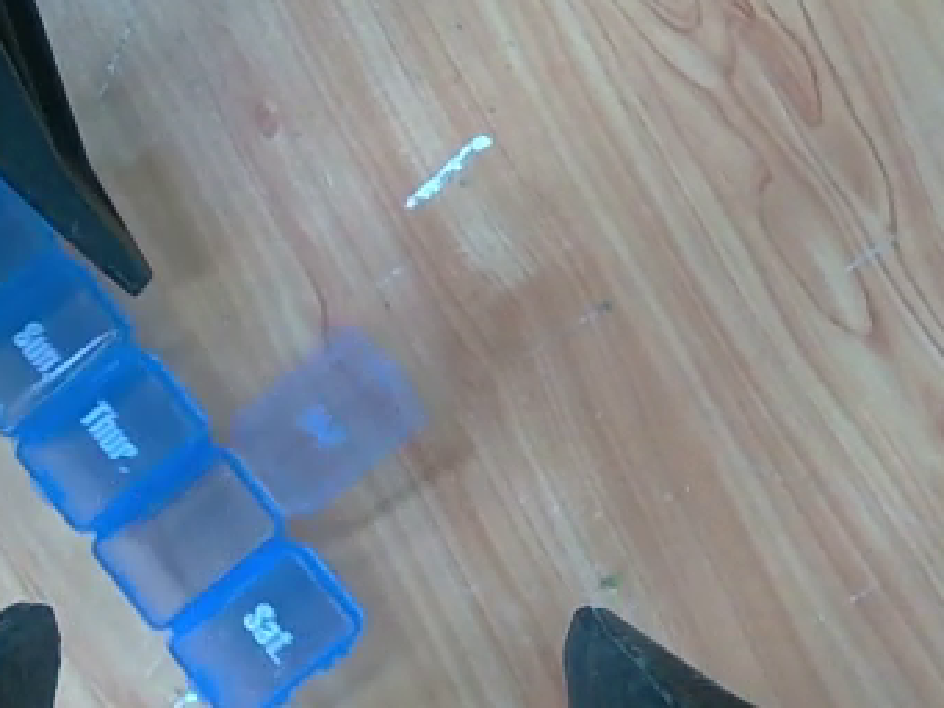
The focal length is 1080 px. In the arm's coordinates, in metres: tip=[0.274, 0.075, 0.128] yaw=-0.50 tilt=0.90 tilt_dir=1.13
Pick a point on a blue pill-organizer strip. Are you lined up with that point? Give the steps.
Blue pill-organizer strip: pixel (120, 449)
Going straight down, the gripper lands at: (354, 595)
Error right in the picture ≈ -0.054 m
Error up in the picture ≈ 0.033 m
Picture right, in the arm's axes = (cos(yaw), sin(yaw)) = (cos(-0.50), sin(-0.50)) = (0.878, -0.479)
Picture up, in the arm's axes = (-sin(yaw), cos(yaw)) = (0.479, 0.878)
Move = error right * picture right + error up * picture up = -0.054 * (0.878, -0.479) + 0.033 * (0.479, 0.878) = (-0.032, 0.055) m
Goal = tip + move = (0.274, 0.075) + (-0.032, 0.055) = (0.242, 0.130) m
Distance to move = sqrt((-0.032)^2 + 0.055^2) = 0.064 m
Lined up (within 0.02 m)? 0.064 >= 0.02, so no
